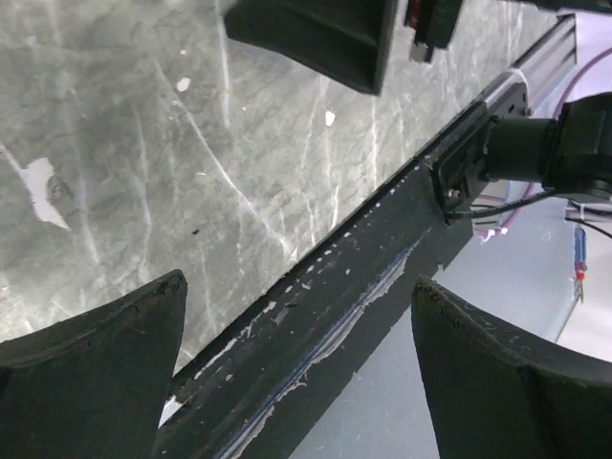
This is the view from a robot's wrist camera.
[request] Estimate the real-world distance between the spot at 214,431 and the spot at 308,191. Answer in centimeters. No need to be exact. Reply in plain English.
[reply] Estimated: 17 centimetres.
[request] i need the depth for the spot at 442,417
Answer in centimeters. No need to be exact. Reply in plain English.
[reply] About 11 centimetres from the camera.
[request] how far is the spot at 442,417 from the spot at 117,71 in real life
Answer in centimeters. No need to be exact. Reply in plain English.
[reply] About 19 centimetres, straight-line.
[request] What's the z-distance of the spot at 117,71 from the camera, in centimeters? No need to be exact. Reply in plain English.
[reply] It's 19 centimetres away.
